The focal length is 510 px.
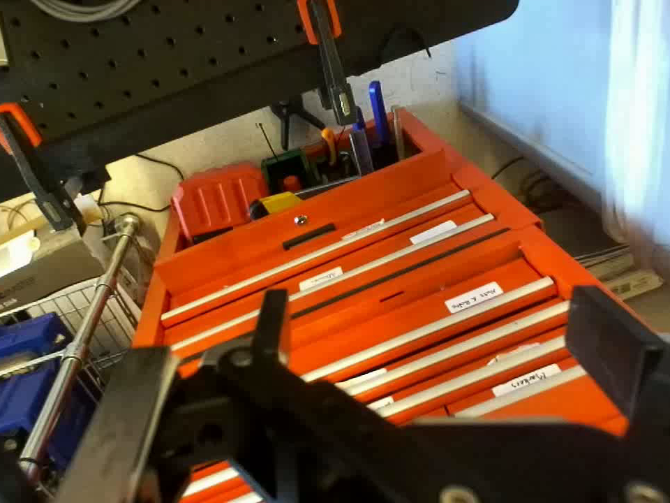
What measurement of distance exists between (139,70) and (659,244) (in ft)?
1.94

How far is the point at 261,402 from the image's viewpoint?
10.1 centimetres

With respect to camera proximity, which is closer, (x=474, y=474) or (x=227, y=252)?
(x=474, y=474)

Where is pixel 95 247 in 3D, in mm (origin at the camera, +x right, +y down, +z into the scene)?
(-506, -8, 1090)

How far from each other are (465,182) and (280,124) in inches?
21.67

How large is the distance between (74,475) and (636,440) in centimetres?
9.0

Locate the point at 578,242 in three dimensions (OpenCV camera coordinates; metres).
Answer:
(0.431, -0.015, 0.901)

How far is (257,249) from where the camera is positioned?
0.87m

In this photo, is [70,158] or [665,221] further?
[665,221]

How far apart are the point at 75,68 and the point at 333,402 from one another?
16.39 inches

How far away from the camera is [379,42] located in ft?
1.50

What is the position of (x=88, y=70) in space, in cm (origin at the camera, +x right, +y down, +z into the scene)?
(-19.7, -14.5, 41.2)

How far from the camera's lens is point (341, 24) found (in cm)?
44.3

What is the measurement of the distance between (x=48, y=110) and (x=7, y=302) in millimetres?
843

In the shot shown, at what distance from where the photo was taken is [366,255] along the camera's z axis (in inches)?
29.52

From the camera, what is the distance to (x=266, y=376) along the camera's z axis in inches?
4.33

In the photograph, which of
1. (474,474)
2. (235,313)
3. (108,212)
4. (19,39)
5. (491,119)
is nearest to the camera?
(474,474)

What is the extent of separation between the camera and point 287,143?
1178 millimetres

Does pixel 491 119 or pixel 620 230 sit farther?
pixel 491 119

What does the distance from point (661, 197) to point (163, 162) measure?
99.9cm

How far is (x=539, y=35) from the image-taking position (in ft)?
2.43

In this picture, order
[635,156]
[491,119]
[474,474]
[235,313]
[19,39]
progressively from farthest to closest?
[491,119], [235,313], [635,156], [19,39], [474,474]

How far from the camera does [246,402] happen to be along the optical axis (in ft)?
0.34
